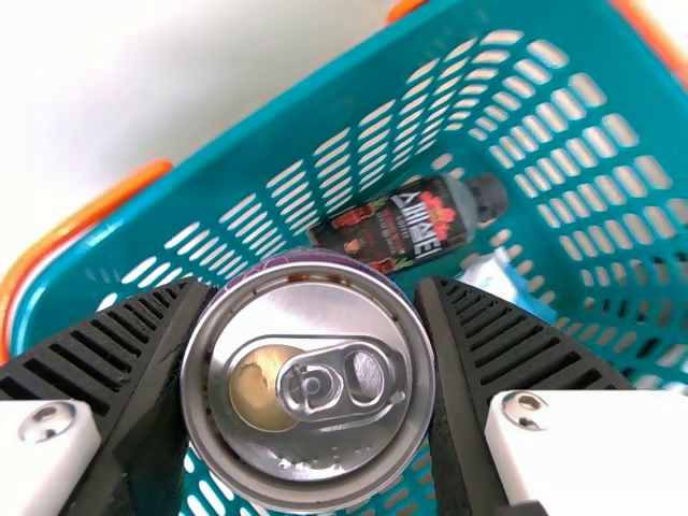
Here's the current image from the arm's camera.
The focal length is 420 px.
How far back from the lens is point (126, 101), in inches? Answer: 11.0 inches
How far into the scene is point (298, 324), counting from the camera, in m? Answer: 0.096 meters
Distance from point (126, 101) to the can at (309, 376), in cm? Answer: 26.6 centimeters
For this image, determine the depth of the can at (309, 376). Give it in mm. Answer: 93 millimeters
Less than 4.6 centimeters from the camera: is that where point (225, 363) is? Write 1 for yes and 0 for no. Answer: 0
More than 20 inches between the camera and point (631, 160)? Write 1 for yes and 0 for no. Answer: 0
